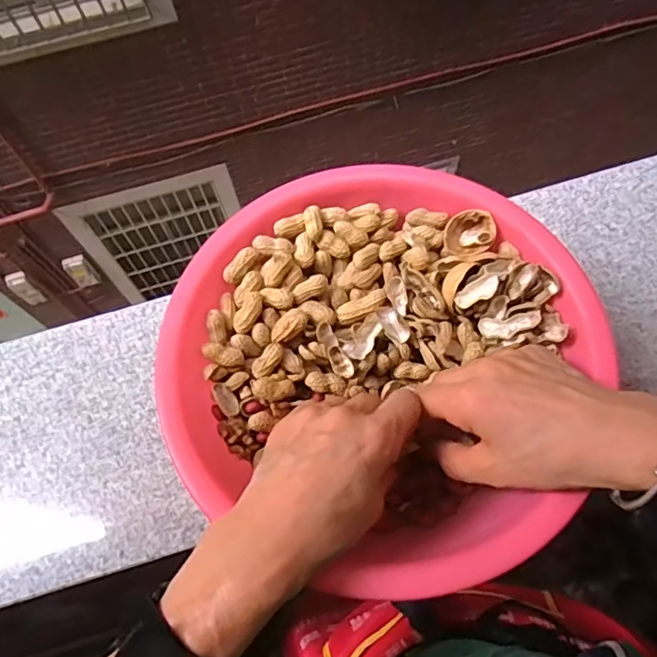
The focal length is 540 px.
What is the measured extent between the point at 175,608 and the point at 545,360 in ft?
0.732

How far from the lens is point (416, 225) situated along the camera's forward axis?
1.238ft

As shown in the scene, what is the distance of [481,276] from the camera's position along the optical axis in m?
0.337

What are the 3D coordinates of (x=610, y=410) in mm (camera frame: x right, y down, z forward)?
(137, 40, 261)

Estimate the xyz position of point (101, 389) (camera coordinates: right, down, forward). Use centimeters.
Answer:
(-17.5, 4.7, 41.3)

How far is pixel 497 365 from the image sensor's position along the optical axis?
0.950 feet

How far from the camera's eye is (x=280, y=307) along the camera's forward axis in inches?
14.02

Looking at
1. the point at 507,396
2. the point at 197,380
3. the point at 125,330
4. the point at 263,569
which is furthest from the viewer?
the point at 125,330

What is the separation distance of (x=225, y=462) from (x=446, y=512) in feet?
0.461

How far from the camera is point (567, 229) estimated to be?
445 millimetres

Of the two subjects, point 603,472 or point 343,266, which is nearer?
point 603,472

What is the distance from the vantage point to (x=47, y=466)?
390 millimetres

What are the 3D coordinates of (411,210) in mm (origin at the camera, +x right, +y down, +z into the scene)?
(59, -84, 379)

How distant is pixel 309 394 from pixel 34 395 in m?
0.221

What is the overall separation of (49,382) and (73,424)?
4.3 centimetres

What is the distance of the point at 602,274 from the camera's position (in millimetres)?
427

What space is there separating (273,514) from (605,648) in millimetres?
217

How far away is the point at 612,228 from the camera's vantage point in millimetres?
443

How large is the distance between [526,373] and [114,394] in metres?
0.299

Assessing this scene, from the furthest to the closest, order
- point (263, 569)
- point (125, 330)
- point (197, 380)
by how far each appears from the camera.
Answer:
point (125, 330)
point (197, 380)
point (263, 569)

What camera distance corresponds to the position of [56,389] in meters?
0.415

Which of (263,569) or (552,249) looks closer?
(263,569)

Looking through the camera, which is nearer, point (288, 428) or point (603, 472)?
point (603, 472)
